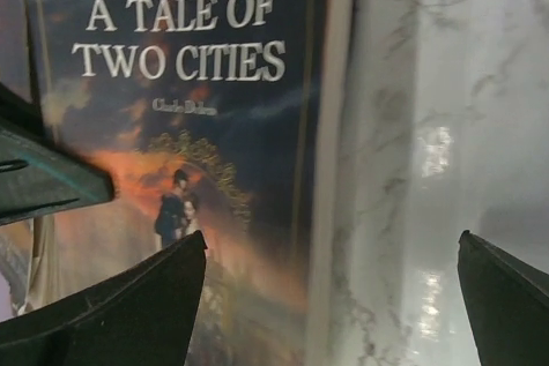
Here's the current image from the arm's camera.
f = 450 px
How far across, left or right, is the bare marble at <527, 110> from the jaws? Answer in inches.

The TCP must translate sideways to align with the bare marble at <527, 110>, by 2.4 inches to the right.

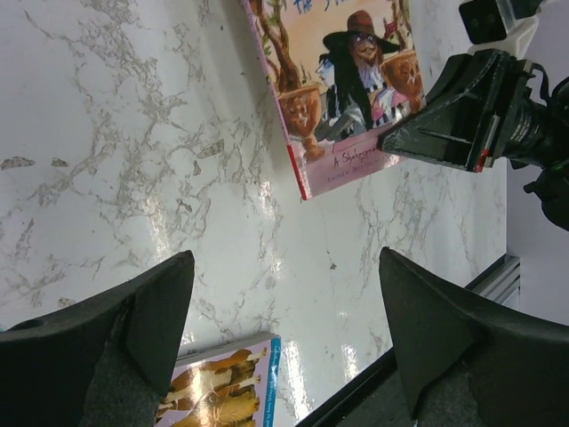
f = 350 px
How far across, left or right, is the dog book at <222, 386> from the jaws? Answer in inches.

The TCP must translate sideways to align with the dog book at <222, 386>, by 2.2 inches to the left.

